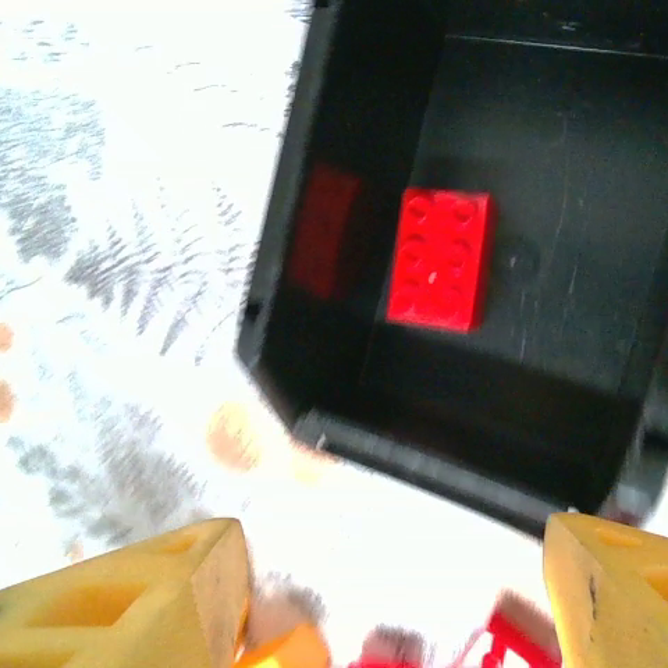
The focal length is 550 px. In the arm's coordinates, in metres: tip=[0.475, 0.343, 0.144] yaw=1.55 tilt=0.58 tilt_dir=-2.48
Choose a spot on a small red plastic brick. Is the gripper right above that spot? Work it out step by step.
Small red plastic brick: at (444, 235)
Spot straight below the gripper: (516, 425)
Gap right in the picture ≈ -0.020 m
Gap up in the picture ≈ 0.071 m
Picture right, in the arm's axes = (cos(yaw), sin(yaw)) = (cos(1.55), sin(1.55)) = (0.021, 1.000)
Picture up, in the arm's axes = (-sin(yaw), cos(yaw)) = (-1.000, 0.021)
Move = gap right × picture right + gap up × picture up = -0.020 × (0.021, 1.000) + 0.071 × (-1.000, 0.021) = (-0.071, -0.019) m
Goal = tip + move = (0.475, 0.343) + (-0.071, -0.019) = (0.404, 0.324) m
Distance to move = √((-0.071)² + (-0.019)²) = 0.073 m
Lined up (within 0.02 m)? 0.073 ≥ 0.02, so no
